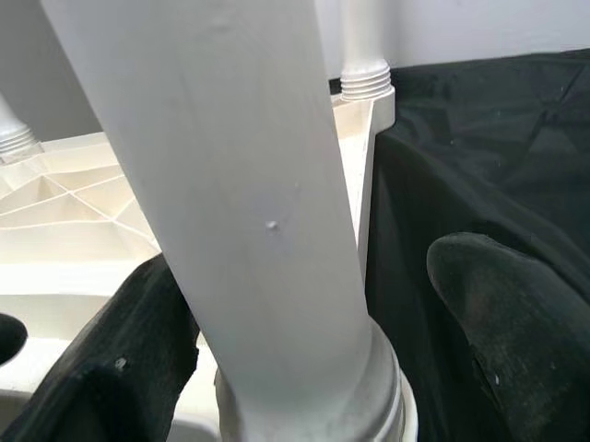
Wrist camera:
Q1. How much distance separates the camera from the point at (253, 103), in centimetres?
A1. 5.7 cm

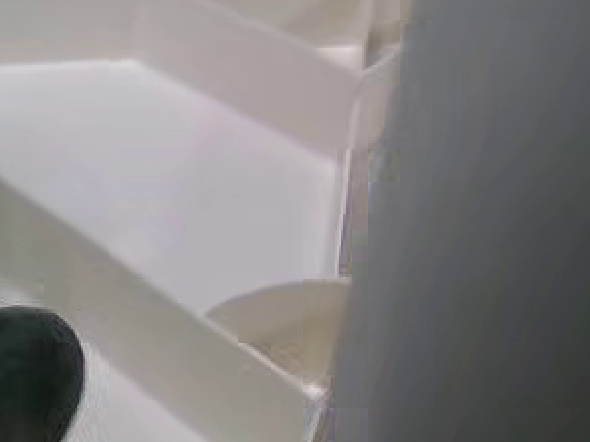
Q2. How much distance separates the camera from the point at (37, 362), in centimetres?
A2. 8.6 cm

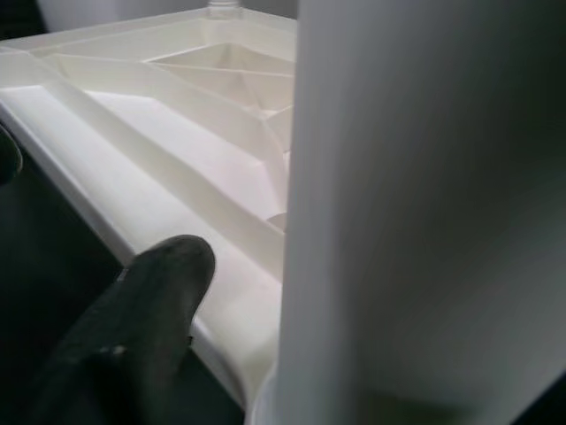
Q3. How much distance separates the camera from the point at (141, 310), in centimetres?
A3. 6.2 cm

